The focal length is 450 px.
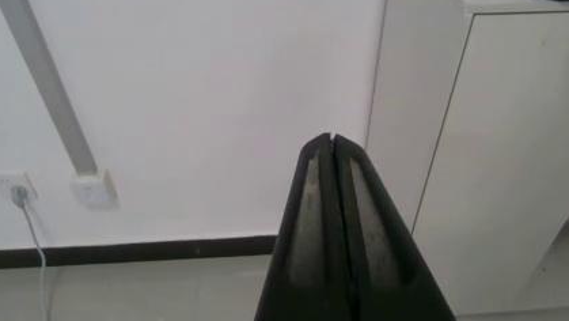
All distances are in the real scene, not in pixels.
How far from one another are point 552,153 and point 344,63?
0.379 m

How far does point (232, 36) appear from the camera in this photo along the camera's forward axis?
2.521 feet

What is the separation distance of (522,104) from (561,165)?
152 mm

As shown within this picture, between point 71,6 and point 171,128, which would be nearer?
point 71,6

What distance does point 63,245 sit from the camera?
1080 millimetres

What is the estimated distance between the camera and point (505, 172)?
0.611 meters

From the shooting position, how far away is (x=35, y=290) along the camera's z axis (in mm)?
1074

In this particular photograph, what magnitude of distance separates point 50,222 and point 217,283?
41.3 cm

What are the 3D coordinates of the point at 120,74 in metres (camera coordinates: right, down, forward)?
(-0.296, -0.154, 0.799)

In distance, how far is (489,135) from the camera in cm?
56.1

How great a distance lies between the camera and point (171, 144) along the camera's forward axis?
90.8 centimetres

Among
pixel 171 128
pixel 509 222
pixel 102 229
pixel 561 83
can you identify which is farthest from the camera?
pixel 102 229

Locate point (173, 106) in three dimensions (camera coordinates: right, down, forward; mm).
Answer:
(-214, -102, 850)

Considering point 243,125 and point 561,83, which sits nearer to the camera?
point 561,83

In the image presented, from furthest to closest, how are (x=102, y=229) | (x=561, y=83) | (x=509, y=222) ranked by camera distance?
(x=102, y=229)
(x=509, y=222)
(x=561, y=83)

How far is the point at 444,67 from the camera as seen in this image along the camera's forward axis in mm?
517

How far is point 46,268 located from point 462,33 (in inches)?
43.14

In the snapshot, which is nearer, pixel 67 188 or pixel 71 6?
pixel 71 6

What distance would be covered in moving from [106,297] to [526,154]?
95.6 cm

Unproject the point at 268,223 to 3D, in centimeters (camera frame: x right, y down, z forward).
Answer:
(-4.3, 15.5, 108.2)

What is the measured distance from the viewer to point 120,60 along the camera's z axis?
30.79 inches

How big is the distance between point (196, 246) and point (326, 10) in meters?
0.659

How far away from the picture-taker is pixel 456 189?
627 millimetres
